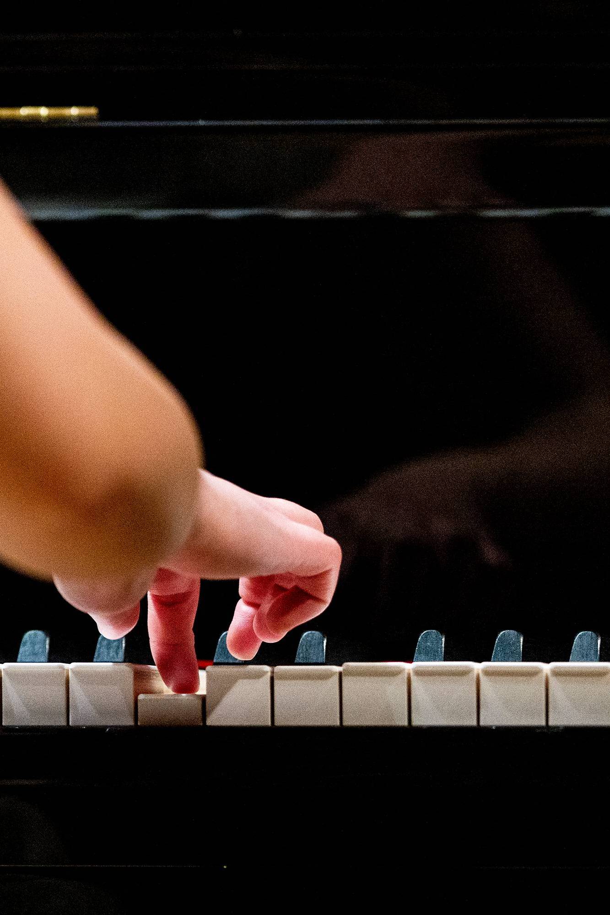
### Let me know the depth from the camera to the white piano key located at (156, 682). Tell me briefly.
43.5 centimeters or so.

